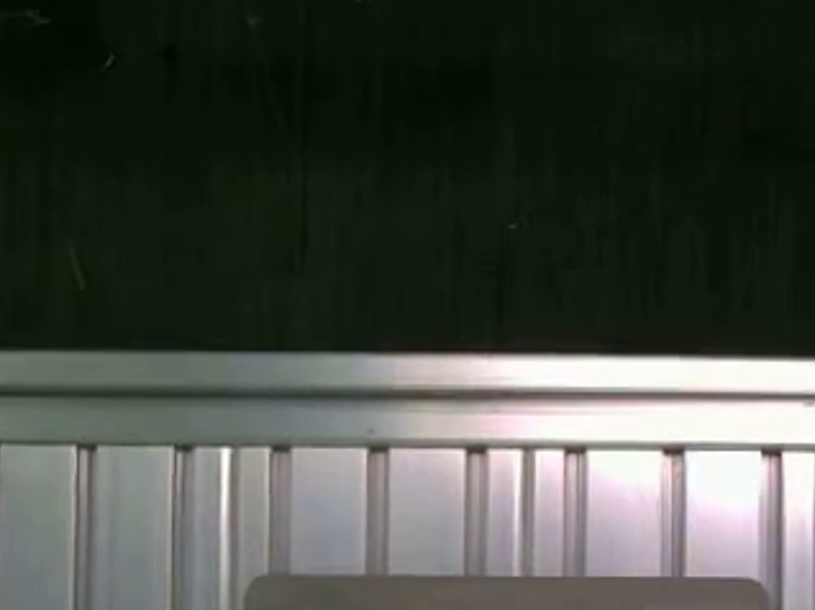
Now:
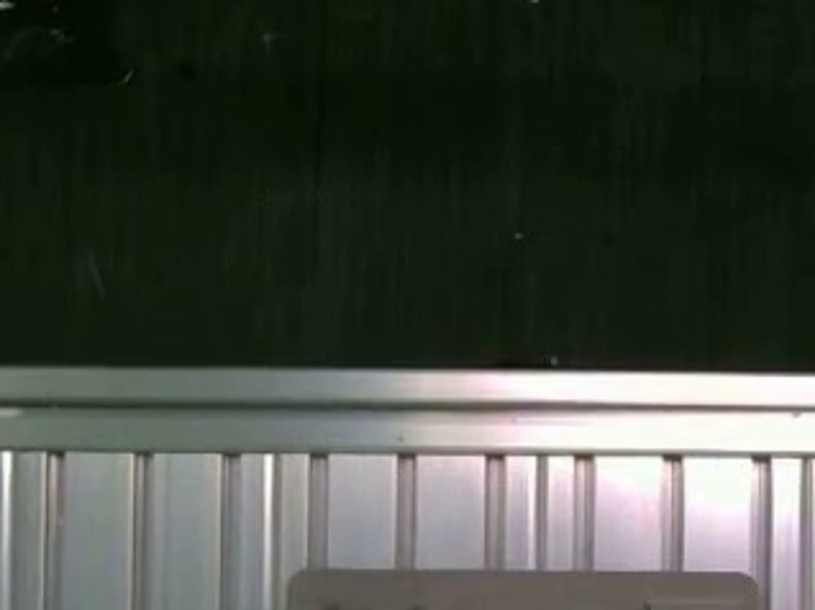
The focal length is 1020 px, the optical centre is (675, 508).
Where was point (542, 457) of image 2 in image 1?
[528, 450]
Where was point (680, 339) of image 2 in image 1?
[681, 333]
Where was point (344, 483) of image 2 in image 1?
[309, 479]
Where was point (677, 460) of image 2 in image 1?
[679, 453]
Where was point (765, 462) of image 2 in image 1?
[775, 456]
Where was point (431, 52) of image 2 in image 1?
[423, 36]
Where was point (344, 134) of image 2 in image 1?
[333, 120]
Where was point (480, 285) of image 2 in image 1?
[473, 277]
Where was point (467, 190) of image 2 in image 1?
[460, 179]
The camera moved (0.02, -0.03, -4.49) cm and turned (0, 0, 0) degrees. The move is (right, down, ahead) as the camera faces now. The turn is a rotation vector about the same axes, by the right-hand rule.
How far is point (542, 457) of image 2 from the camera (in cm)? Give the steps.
Match in image 1: (528, 450)
Lens distortion: small
With the camera's turn undone = (528, 450) rotated by (0, 0, 0) degrees = (528, 450)
Parallax in x = 528 - 542 = -14 px
Pixels from centre = 528 - 675 = -147 px
Depth = (focal length * move right - pixels from centre * move ahead) / parallax = (1020 * 0.02 - (-147) * (-4.49)) / (-14) = (20.4 - 660.03) / (-14) = -639.63 / (-14) = 45.7 cm
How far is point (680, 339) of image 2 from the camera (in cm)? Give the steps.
Match in image 1: (681, 333)
Lens distortion: small
With the camera's turn undone = (681, 333) rotated by (0, 0, 0) degrees = (681, 333)
Parallax in y = 333 - 339 = -6 px, too small to triangulate
Depth by eye ~ 126.0 cm
